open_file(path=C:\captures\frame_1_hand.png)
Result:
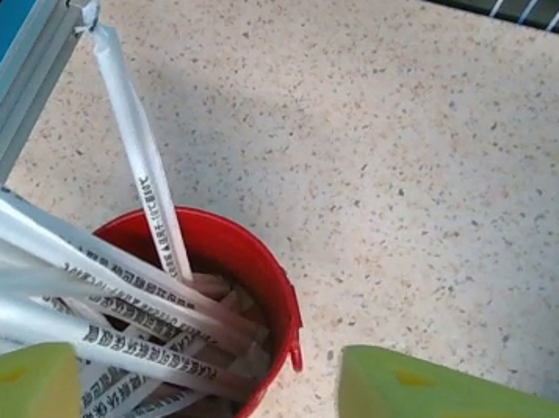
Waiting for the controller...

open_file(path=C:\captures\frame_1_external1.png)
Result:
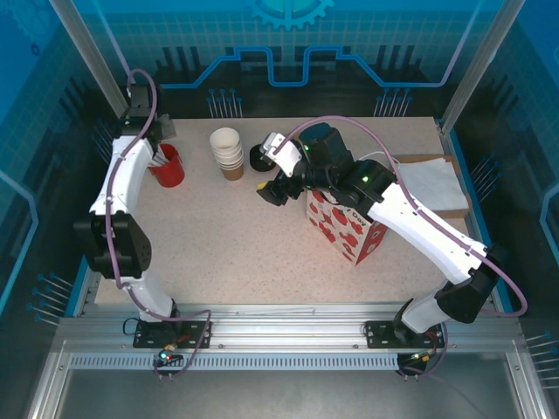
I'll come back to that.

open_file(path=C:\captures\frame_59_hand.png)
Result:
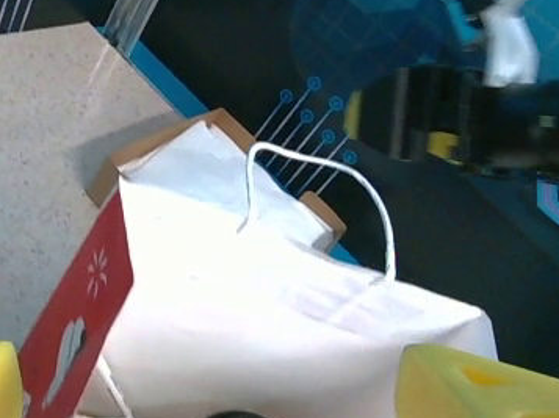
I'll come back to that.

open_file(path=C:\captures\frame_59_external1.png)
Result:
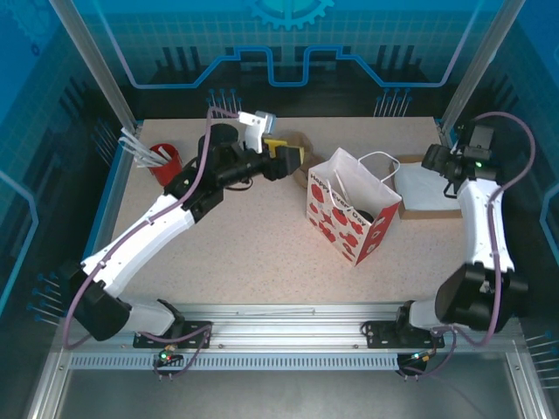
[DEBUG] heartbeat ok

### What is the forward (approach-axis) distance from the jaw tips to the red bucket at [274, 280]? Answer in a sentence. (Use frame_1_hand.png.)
That'd be 128 mm.

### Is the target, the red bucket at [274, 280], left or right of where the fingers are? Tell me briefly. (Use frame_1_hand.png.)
Should be right.

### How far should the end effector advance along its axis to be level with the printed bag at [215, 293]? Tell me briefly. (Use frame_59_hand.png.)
185 mm.

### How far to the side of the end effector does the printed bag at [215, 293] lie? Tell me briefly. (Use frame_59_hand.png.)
For the printed bag at [215, 293]: 4 mm right.

